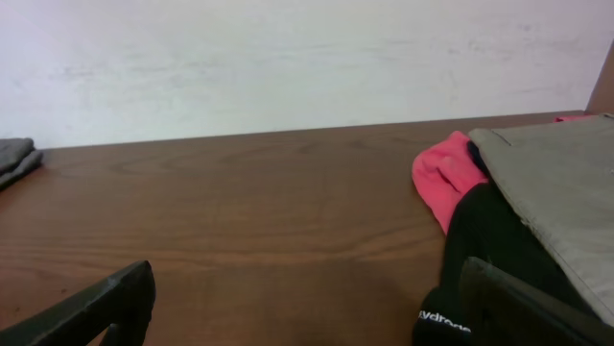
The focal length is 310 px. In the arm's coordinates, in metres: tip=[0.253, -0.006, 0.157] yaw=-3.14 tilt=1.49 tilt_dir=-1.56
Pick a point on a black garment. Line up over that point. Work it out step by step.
Black garment: at (489, 239)
Going straight down, the gripper lands: below the image
Error right in the image ≈ 0.176 m
Error up in the image ≈ 0.183 m
Image right, in the arm's axes = (cos(yaw), sin(yaw)) = (cos(-3.14), sin(-3.14)) = (-1.000, -0.002)
Image up, in the arm's axes = (-sin(yaw), cos(yaw)) = (0.002, -1.000)
Move = error right × image right + error up × image up = 0.176 × (-1.000, -0.002) + 0.183 × (0.002, -1.000) = (-0.176, -0.183) m
Goal = tip + move = (0.253, -0.006) + (-0.176, -0.183) = (0.077, -0.189) m
Length of the move = √((-0.176)² + (-0.183)²) = 0.254 m
Already lined up (within 0.02 m)? 0.254 ≥ 0.02, so no
